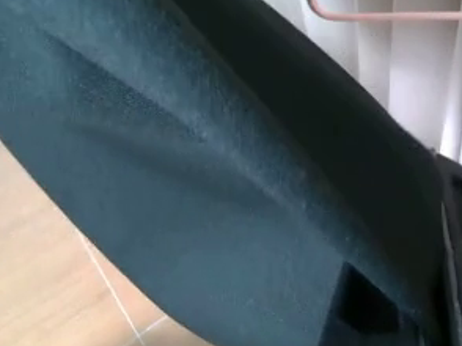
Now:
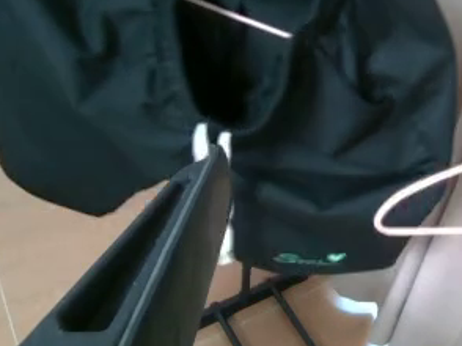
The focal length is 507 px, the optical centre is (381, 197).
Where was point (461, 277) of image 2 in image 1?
out of view
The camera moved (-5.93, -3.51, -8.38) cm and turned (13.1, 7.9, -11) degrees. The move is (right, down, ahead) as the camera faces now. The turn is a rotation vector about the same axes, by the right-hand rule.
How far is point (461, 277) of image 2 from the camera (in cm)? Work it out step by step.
Same point in image 1: out of view, so can't triangulate
Depth ≈ 109.7 cm
